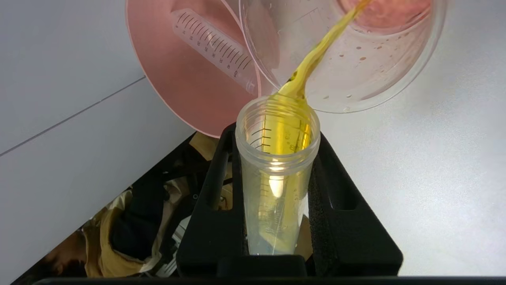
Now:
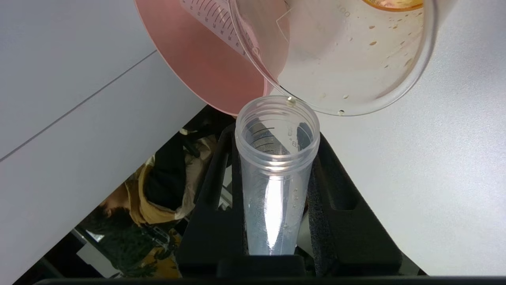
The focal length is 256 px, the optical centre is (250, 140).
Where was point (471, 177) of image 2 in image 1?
[450, 197]
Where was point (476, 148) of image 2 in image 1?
[452, 166]
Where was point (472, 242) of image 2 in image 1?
[456, 269]
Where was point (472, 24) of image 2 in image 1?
[440, 51]
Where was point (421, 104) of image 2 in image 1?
[400, 126]
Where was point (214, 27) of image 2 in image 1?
[206, 50]
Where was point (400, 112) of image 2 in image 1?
[381, 135]
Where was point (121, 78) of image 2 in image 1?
[97, 105]
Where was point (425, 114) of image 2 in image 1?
[405, 136]
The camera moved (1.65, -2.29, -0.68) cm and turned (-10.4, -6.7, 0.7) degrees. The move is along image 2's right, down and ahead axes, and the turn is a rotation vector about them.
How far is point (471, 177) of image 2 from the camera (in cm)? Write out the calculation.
Match in image 1: (450, 197)
Lens distortion: small
Corrected for the turn = (450, 197) rotated by (10.4, 6.7, -0.7) degrees = (498, 150)
Disparity in x = 498 - 471 = 27 px
Pixels from centre = 498 - 250 = 248 px
Depth = (focal length * move right - pixels from centre * move ahead) / disparity = (256 * 1.65 - 248 * (-0.68)) / 27 = (422.4 - (-168.64)) / 27 = 591.04 / 27 = 21.9 cm
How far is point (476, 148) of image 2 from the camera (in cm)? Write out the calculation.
Match in image 1: (452, 166)
Lens distortion: small
Corrected for the turn = (452, 166) rotated by (10.4, 6.7, -0.7) degrees = (506, 117)
Disparity in y = 117 - 148 = -31 px
Pixels from centre = 117 - 140 = -23 px
Depth = (focal length * move down - pixels from centre * move ahead) / disparity = (256 * (-2.29) - (-23) * (-0.68)) / (-31) = (-586.24 - 15.64) / (-31) = -601.88 / (-31) = 19.4 cm
